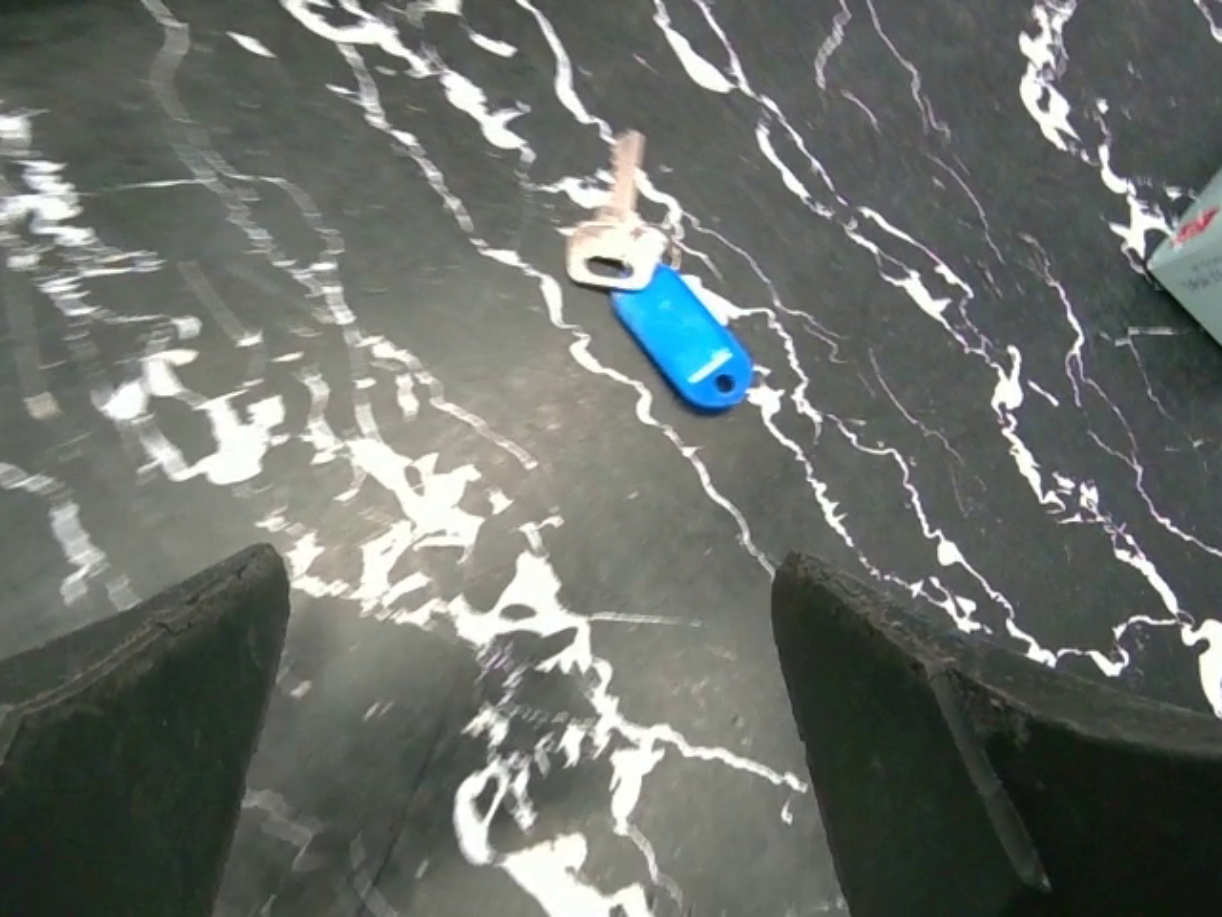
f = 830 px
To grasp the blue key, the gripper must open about 21 millimeters.
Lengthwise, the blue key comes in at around 41 millimeters.
